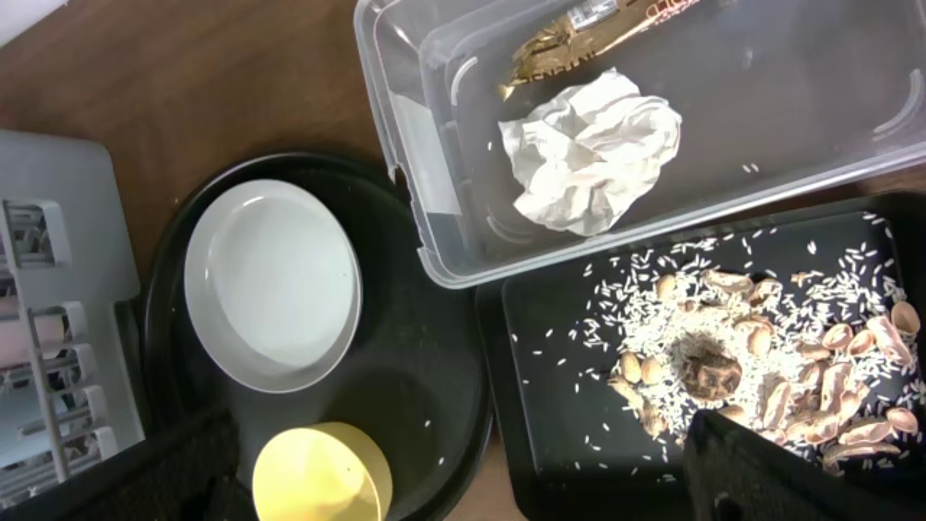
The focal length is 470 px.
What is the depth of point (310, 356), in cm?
42.1
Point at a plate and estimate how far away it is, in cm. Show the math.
Pixel: (271, 272)
Opposite edges: (272, 180), (272, 391)
Size in the image = 391 − 180 = 211 px
Physical size ≈ 18.7 cm
Distance = focal length × physical size / size in the image = 470 × 18.7 / 211 = 41.7 cm
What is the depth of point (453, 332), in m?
0.377
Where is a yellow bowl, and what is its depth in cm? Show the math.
Pixel: (323, 478)
Opposite edges: (255, 471), (388, 471)
Size in the image = 388 − 255 = 133 px
Physical size ≈ 11.4 cm
Distance = focal length × physical size / size in the image = 470 × 11.4 / 133 = 40.3 cm
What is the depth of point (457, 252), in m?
0.298
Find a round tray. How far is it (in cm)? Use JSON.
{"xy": [402, 390], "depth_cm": 39.4}
